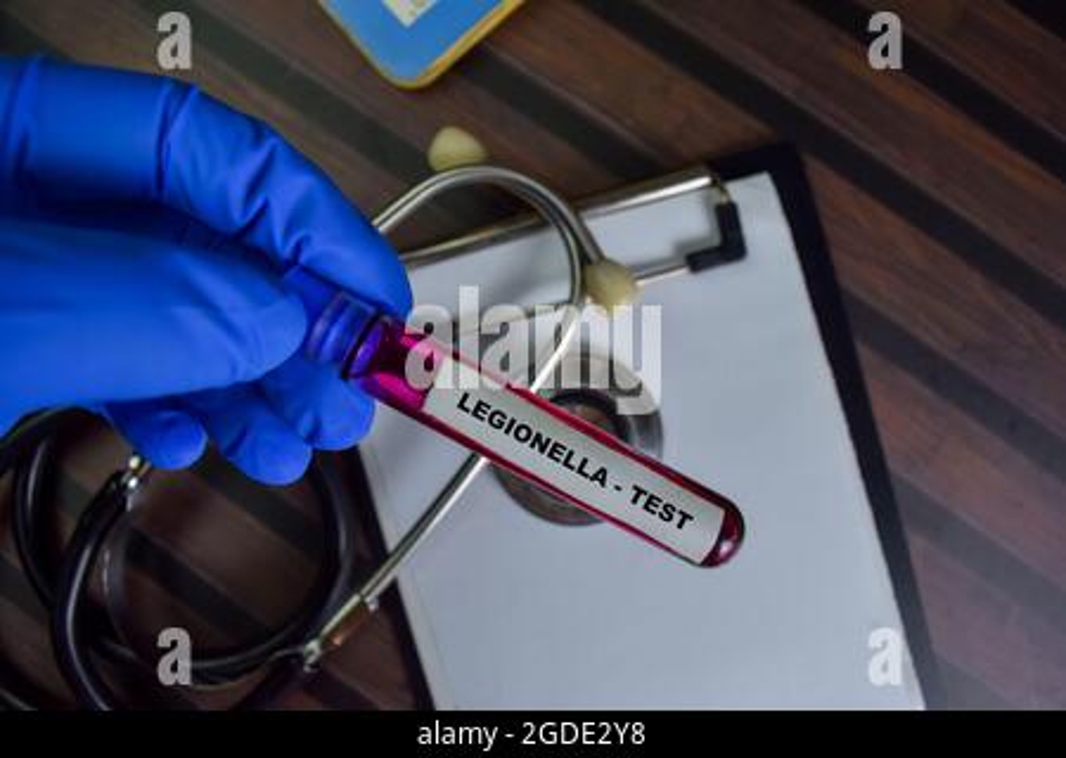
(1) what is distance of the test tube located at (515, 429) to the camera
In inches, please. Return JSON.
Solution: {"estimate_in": 12.2}
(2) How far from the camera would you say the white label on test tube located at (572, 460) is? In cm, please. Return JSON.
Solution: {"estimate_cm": 31.1}
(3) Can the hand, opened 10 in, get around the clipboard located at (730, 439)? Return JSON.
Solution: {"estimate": true}
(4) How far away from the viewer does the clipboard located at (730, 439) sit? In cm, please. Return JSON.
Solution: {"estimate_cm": 42.2}
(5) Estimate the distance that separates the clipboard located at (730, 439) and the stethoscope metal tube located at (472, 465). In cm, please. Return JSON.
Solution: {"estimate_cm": 8.1}
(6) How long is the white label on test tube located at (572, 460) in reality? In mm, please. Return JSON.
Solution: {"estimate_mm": 70}
